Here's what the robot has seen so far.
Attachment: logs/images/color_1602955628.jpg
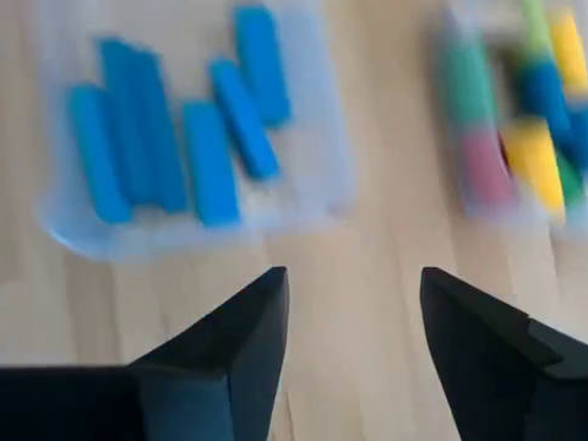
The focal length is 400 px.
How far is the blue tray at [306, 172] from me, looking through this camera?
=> ~27.6 cm
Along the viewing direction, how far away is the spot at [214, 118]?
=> ~24.5 cm
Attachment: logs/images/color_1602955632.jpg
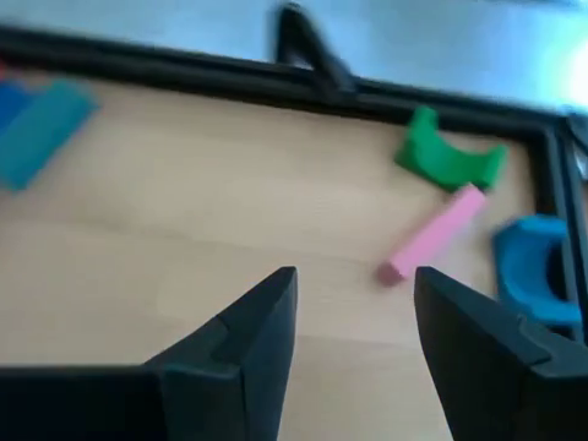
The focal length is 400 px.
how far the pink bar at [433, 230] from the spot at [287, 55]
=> ~15.7 cm
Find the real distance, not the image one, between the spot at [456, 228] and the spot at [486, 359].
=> ~17.3 cm
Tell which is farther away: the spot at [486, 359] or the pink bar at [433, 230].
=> The pink bar at [433, 230]
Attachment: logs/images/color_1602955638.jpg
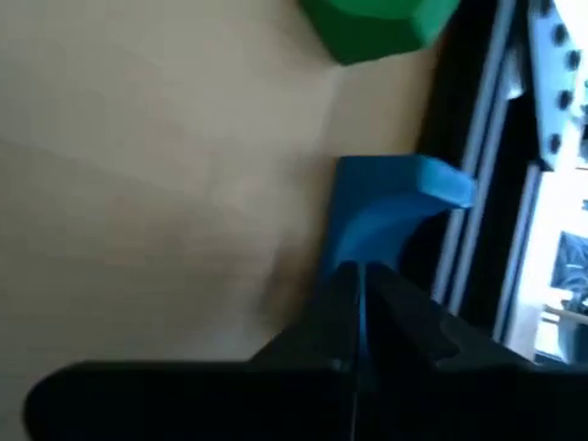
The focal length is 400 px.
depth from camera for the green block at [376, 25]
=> ~9.5 cm
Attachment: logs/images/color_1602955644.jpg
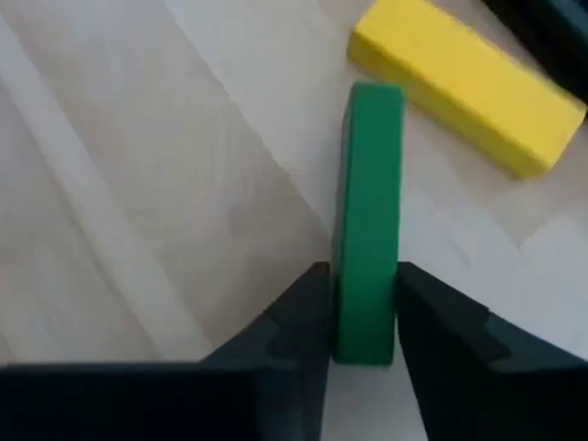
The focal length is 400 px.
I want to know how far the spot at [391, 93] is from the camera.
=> ~11.5 cm
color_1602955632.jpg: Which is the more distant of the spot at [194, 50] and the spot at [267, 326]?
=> The spot at [194, 50]
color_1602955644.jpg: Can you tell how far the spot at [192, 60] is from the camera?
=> ~13.9 cm
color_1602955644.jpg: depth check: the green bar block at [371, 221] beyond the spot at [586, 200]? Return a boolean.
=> False
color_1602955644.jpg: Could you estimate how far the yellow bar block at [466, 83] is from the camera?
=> ~11.9 cm
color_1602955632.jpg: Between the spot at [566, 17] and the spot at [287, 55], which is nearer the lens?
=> The spot at [287, 55]
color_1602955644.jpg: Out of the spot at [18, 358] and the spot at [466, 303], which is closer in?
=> The spot at [466, 303]
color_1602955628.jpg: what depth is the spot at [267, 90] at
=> ~25.4 cm
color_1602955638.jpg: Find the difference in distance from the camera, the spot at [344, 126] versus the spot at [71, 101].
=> ~4.4 cm
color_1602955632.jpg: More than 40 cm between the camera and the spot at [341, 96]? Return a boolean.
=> False
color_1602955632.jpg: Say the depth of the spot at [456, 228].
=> ~22.9 cm
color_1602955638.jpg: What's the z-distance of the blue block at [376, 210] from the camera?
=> ~11.1 cm
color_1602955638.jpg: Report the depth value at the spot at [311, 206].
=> ~11.5 cm
